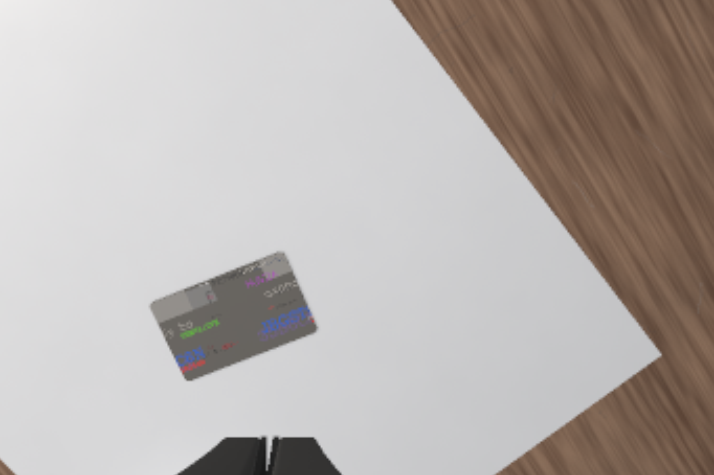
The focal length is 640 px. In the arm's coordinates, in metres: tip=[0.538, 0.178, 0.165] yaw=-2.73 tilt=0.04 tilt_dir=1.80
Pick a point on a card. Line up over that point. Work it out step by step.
Card: pixel (233, 317)
Spot straight below the gripper: (313, 196)
Gap right in the image ≈ -0.046 m
Gap up in the image ≈ -0.074 m
Image right, in the arm's axes = (cos(yaw), sin(yaw)) = (cos(-2.73), sin(-2.73)) = (-0.916, -0.400)
Image up, in the arm's axes = (-sin(yaw), cos(yaw)) = (0.400, -0.916)
Move = gap right · image right + gap up · image up = -0.046 · (-0.916, -0.400) + (-0.074) · (0.400, -0.916) = (0.013, 0.086) m
New position = tip + move = (0.538, 0.178) + (0.013, 0.086) = (0.551, 0.264) m
Distance to move = √(0.013² + 0.086²) = 0.087 m
Lined up to begin with (within 0.02 m)? 0.087 ≥ 0.02, so no
